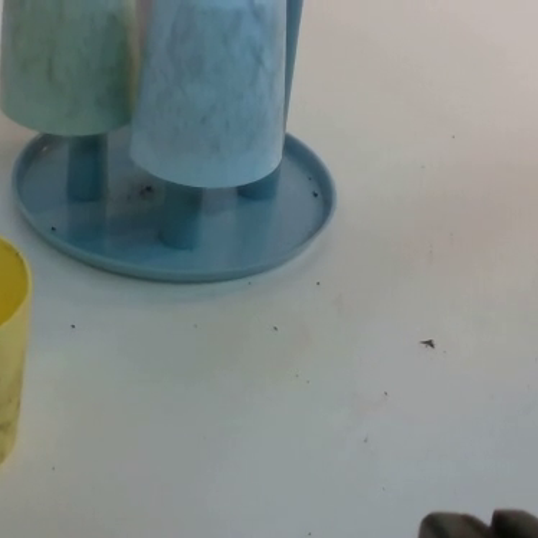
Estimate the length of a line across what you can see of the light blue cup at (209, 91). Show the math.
Physical size ≈ 6.8 cm
Edges: (138, 90), (284, 94)
Size in the image = √((284 − 138)² + (94 − 90)²) = 146 px
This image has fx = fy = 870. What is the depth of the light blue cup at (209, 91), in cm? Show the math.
Distance = focal length × physical size / size in the image = 870 × 6.8 / 146 = 40.5 cm
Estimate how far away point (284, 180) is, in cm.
52.4
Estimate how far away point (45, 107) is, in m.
0.439
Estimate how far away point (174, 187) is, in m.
0.448
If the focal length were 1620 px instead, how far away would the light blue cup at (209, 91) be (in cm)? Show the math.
Distance = focal length × physical size / size in the image = 1620 × 6.8 / 146 = 75.5 cm
